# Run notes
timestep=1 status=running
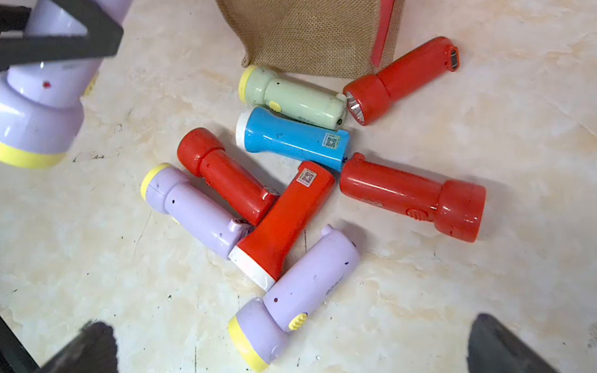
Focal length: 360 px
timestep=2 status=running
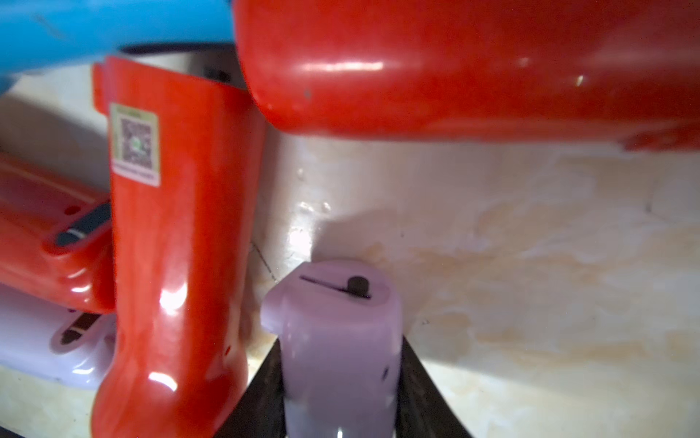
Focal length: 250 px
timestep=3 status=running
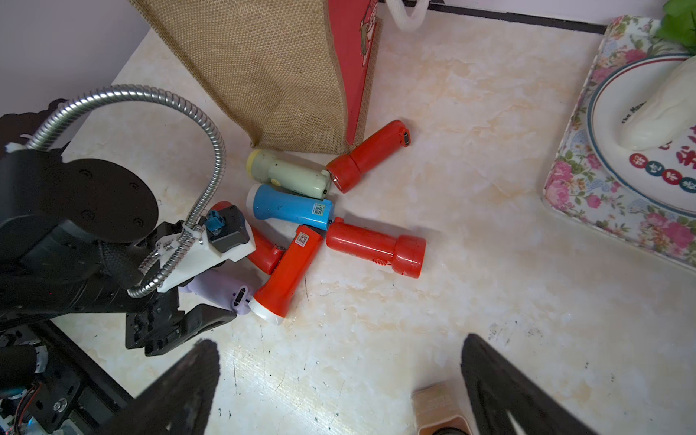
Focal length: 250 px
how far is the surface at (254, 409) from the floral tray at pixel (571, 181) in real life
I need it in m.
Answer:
Best guess: 0.474 m.
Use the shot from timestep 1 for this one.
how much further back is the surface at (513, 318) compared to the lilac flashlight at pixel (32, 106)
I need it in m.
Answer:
My estimate is 0.130 m.
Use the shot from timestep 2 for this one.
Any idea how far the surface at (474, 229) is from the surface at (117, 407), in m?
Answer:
Estimated: 0.120 m.
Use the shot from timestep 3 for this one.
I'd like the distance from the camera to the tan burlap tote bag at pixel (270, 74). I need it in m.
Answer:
About 0.266 m from the camera.
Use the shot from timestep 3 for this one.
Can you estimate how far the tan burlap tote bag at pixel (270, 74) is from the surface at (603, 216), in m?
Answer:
0.414 m or so.
